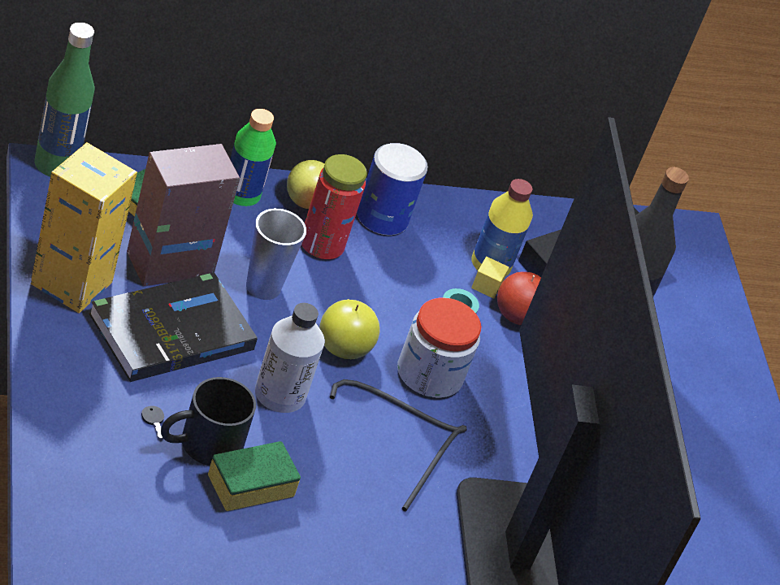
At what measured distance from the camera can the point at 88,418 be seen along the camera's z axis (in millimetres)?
2632

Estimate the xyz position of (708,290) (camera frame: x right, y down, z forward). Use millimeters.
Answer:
(447, -3, 3074)

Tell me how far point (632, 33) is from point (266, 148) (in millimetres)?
732

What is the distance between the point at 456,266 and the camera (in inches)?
117.33

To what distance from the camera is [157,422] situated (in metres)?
2.65

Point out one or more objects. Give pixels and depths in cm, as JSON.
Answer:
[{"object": "jar", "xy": [334, 206], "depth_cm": 285.2}, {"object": "bottle", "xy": [505, 226], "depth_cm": 291.7}]

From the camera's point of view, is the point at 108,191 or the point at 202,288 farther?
the point at 202,288

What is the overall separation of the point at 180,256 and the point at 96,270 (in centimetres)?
12.5

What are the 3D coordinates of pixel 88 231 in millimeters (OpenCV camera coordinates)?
(-365, -74, 2654)

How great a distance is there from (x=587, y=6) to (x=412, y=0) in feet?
0.88

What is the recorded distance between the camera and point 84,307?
275.2 centimetres

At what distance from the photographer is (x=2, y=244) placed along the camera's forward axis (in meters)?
3.51

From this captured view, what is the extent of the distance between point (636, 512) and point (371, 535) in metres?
0.43

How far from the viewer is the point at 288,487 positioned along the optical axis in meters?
2.60

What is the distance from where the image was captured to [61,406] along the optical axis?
263.4cm

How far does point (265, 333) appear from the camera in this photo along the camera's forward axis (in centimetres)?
280.3

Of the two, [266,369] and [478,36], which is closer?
[266,369]

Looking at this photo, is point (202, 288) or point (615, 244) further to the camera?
point (202, 288)
